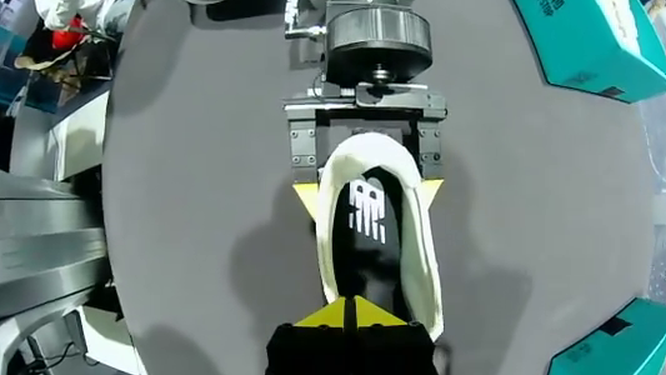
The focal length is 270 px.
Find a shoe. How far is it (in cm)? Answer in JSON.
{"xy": [376, 255], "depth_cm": 21.5}
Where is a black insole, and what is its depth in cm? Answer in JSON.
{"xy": [367, 218], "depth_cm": 20.9}
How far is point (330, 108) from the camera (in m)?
0.201
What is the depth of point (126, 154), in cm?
24.4
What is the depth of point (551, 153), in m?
0.257
